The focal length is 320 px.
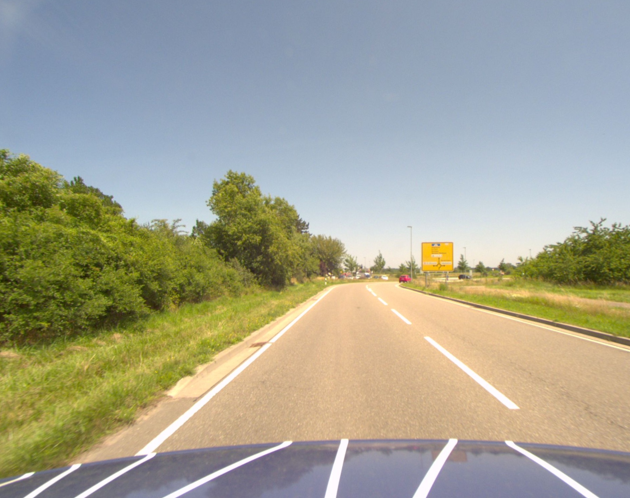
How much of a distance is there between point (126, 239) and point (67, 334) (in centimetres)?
426

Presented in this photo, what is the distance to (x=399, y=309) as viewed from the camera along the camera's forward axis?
1399 centimetres

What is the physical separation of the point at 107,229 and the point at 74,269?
13.8 feet

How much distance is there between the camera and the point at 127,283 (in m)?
9.10

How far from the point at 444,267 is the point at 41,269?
1221 inches

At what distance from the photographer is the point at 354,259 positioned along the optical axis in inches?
2725

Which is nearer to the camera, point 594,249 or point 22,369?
point 22,369

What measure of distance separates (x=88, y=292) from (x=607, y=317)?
14.6m

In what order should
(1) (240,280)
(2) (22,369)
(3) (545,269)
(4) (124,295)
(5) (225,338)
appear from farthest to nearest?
(3) (545,269) → (1) (240,280) → (4) (124,295) → (5) (225,338) → (2) (22,369)

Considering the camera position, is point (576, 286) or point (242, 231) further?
point (576, 286)

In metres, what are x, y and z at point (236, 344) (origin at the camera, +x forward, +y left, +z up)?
(7.07, 1.70, -2.11)

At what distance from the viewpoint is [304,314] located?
515 inches

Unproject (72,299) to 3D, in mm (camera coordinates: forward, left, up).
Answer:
(7498, 5247, -1152)

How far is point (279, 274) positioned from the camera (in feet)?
103

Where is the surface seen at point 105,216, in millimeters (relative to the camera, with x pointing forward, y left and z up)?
(11154, 6638, 967)

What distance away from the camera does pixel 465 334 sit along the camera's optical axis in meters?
8.28

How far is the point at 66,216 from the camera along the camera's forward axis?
9983mm

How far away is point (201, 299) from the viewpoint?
1580 cm

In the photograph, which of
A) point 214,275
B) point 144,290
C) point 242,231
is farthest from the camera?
point 242,231

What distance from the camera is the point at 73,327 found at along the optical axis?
296 inches

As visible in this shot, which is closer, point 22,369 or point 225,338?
point 22,369

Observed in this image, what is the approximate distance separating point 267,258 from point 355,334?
20784 mm

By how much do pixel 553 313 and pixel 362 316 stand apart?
7.32 meters
